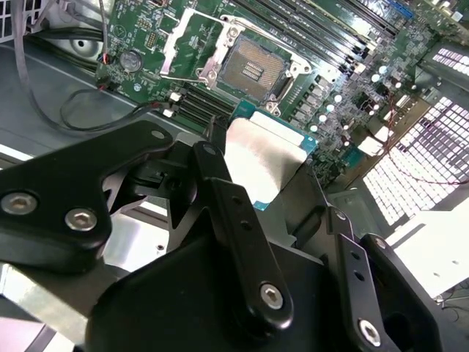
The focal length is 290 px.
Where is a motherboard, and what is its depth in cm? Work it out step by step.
Pixel: (323, 65)
Opposite edges: (119, 92), (418, 92)
Span in the image = 418 - 119 = 299 px
Actual span ~ 31.6 cm
Distance = focal length * actual span / span in the image = 290 * 31.6 / 299 = 30.6 cm
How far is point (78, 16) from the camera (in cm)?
28.3
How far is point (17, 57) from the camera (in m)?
0.21
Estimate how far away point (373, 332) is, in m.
0.07
